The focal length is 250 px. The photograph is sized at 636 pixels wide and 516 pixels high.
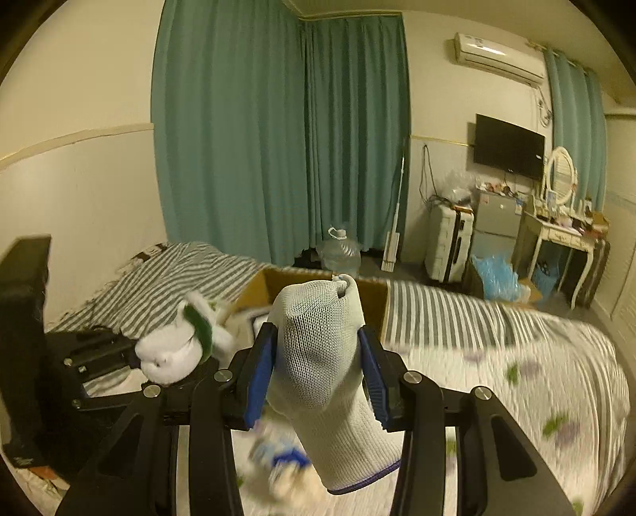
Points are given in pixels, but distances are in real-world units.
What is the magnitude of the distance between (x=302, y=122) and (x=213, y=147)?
1148 mm

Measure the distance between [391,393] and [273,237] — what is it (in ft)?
5.774

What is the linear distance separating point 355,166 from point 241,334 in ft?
6.734

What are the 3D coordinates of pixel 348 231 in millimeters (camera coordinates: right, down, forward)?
(292, -333, 2319)

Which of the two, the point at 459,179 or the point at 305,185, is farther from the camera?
the point at 305,185

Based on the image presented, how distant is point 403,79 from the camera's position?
61.03 inches

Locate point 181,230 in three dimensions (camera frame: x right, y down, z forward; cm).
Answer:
(-60.2, -16.0, 96.4)

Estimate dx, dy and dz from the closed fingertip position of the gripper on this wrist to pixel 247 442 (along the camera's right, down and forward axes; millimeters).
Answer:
(-99, 212, 141)

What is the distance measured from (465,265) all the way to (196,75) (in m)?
2.071

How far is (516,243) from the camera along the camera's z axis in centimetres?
151.6

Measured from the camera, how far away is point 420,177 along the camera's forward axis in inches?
73.28

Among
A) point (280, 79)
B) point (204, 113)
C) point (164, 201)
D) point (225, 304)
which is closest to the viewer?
point (225, 304)

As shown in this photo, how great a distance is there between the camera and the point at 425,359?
1.199ft

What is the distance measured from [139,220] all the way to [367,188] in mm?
1833

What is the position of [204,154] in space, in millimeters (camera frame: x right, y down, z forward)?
(-537, -533, 996)

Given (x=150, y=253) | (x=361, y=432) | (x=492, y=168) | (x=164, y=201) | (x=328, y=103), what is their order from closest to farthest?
(x=361, y=432) → (x=150, y=253) → (x=164, y=201) → (x=492, y=168) → (x=328, y=103)

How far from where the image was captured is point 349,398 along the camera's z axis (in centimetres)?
10.3

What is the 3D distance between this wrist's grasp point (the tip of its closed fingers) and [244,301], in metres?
0.272

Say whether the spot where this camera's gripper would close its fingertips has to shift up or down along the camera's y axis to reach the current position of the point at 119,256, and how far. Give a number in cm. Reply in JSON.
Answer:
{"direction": "up", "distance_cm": 7.1}

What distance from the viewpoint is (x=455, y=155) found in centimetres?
165.5

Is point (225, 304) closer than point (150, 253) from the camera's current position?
Yes

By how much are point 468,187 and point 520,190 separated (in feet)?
1.998

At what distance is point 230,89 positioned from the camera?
1.010m

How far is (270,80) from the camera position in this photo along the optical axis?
1300mm

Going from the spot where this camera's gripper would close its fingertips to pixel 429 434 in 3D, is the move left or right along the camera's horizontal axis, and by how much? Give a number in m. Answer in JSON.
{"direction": "right", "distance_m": 0.027}

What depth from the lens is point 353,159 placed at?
79.47 inches

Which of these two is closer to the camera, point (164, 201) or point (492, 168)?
point (164, 201)
